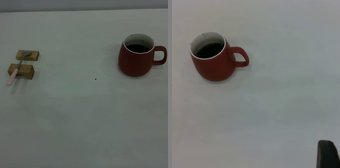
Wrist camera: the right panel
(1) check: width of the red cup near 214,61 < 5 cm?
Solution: no
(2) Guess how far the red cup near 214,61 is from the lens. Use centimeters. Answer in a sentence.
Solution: The red cup near 214,61 has a depth from the camera of 49.8 cm.
